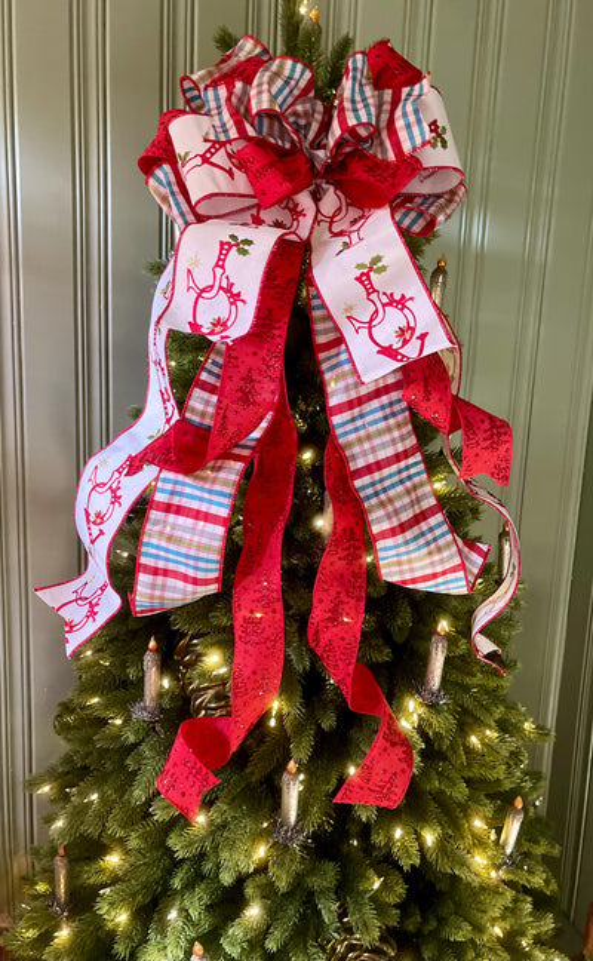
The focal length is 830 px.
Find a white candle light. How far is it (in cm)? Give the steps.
Location: (289, 795)
Opposite edges: (288, 826), (291, 761)
Size in pixels = sqrt((291 - 288)^2 + (826 - 761)^2) = 65 px
True size ≈ 7.6 cm
Depth = focal length * true size / size in pixels = 830 * 7.6 / 65 = 97.0 cm
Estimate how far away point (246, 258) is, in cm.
84.6
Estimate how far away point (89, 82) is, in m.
1.243
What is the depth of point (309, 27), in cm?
98.5
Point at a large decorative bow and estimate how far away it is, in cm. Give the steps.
Location: (239, 393)
Opposite edges: (191, 814), (310, 73)
Size in pixels = sqrt((310 - 191)^2 + (814 - 73)^2) = 750 px
True size ≈ 84.5 cm
Depth = focal length * true size / size in pixels = 830 * 84.5 / 750 = 93.5 cm
